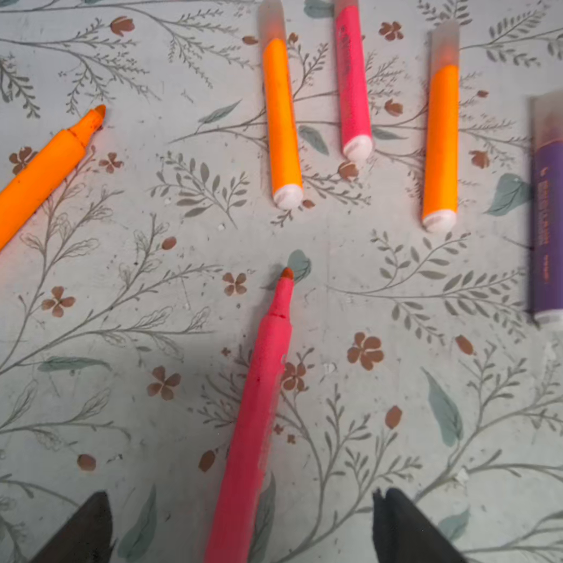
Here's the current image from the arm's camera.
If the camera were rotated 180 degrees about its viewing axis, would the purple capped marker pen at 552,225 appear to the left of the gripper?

yes

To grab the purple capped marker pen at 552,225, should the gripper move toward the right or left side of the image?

right

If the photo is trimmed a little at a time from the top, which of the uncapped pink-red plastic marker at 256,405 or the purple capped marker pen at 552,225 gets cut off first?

the purple capped marker pen

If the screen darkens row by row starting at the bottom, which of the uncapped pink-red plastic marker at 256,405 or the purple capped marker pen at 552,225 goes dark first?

the uncapped pink-red plastic marker

